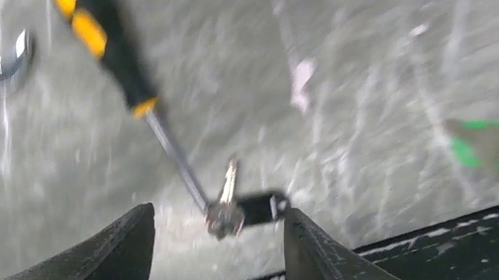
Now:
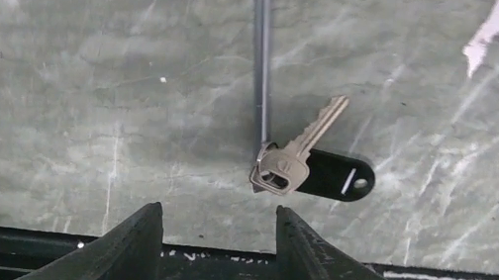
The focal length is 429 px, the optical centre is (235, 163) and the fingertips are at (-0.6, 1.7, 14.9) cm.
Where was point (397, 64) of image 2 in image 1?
[259, 127]
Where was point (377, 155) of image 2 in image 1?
[283, 183]
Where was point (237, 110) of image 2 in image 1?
[182, 195]
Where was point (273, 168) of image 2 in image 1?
[217, 219]
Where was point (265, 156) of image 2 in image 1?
[208, 214]
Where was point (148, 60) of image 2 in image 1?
[120, 190]
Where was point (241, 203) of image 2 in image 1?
[216, 251]
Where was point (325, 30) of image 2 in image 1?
[206, 129]
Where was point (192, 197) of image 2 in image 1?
[185, 259]
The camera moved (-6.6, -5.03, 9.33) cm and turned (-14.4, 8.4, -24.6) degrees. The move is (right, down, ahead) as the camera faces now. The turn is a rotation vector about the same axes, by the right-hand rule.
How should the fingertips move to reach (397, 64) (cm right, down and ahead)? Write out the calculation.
Match in image 1: (259, 127)
Lens distortion: small
Corrected for the turn = (259, 127) rotated by (14.4, -8.4, 24.6) degrees = (235, 18)
Parallax in x = 235 - 397 = -162 px
Pixels from centre = 235 - 235 = 0 px
Depth = (focal length × move right - pixels from centre × move ahead) / parallax = (429 × (-6.6) - 0 × 9.33) / (-162) = (-2831.4 - 0) / (-162) = -2831.4 / (-162) = 17.5 cm
Right of the camera = (x - centre x) × depth / focal length = (397 - 235) × 17.5 / 429 = 6.6 cm
Down from the camera = (y - centre y) × depth / focal length = (64 - 163) × 17.5 / 429 = -4.0 cm
From the fingertips = (right, down, depth) - fingertips = (6.6, -4.0, 17.5) - (-0.6, 1.7, 14.9) = (7.2, -5.7, 2.6) cm
Is that point where the fingertips would close? no
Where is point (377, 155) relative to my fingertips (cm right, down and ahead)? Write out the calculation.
Match in image 1: (283, 183)
Lens distortion: small
Corrected for the turn = (283, 183) rotated by (14.4, -8.4, 24.6) degrees = (232, 82)
Parallax in x = 232 - 377 = -145 px
Pixels from centre = 232 - 235 = -3 px
Depth = (focal length × move right - pixels from centre × move ahead) / parallax = (429 × (-6.6) - (-3) × 9.33) / (-145) = (-2831.4 - (-27.99)) / (-145) = -2803.41 / (-145) = 19.3 cm
Right of the camera = (x - centre x) × depth / focal length = (377 - 235) × 19.3 / 429 = 6.4 cm
Down from the camera = (y - centre y) × depth / focal length = (155 - 163) × 19.3 / 429 = -0.4 cm
From the fingertips = (right, down, depth) - fingertips = (6.4, -0.4, 19.3) - (-0.6, 1.7, 14.9) = (7.0, -2.1, 4.4) cm
Is that point where the fingertips would close? no
